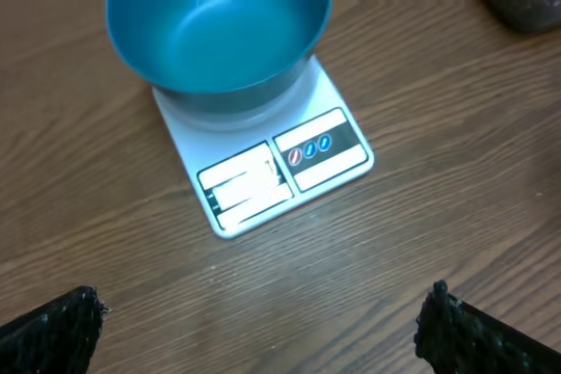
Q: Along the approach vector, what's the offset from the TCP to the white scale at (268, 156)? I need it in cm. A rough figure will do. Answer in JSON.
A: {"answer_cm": 20}
